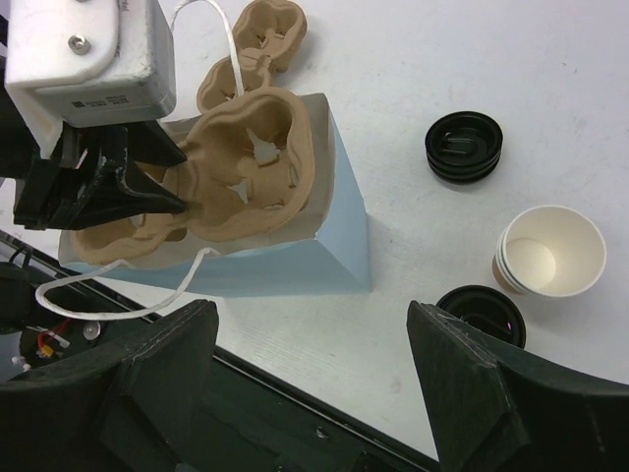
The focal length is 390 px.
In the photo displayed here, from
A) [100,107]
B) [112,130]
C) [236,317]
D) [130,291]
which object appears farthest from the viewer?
[130,291]

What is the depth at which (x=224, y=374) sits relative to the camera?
0.526 meters

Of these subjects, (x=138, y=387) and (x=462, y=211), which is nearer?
(x=138, y=387)

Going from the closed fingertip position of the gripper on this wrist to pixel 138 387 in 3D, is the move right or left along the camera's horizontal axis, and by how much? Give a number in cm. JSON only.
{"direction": "left", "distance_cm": 3.4}

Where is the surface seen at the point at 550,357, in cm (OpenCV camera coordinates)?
(27.3, 14.0, 43.8)

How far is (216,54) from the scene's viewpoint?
657mm

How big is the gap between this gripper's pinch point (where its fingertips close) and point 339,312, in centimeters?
37.0

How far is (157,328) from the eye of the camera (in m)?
0.102

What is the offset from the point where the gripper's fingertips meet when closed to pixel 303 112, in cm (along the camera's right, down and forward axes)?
(-0.3, -9.8, 10.1)

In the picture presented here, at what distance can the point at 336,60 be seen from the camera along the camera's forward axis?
59.8 cm

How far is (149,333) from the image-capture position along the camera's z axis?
0.098 meters

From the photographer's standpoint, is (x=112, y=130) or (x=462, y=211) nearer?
(x=112, y=130)

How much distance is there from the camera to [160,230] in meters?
0.284

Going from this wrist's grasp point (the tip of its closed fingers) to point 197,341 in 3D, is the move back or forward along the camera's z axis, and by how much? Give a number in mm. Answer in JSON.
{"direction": "back", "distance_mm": 30}

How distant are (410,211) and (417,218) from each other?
0.51 inches

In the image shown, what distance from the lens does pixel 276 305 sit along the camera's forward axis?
1.740 feet

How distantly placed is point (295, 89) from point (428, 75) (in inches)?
7.86

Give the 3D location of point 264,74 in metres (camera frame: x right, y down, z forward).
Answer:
(-0.068, -0.230, 0.553)

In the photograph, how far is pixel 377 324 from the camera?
1.617 feet

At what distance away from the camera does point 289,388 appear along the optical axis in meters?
0.501

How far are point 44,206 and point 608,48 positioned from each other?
653 millimetres

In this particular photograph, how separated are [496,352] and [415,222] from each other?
1.434ft

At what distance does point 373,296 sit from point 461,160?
0.667 feet

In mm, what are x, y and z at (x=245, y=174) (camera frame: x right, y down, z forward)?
(-53, -48, 305)

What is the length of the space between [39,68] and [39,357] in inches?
24.75

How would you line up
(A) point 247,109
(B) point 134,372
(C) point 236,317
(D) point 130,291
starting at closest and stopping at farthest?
(B) point 134,372 < (A) point 247,109 < (C) point 236,317 < (D) point 130,291
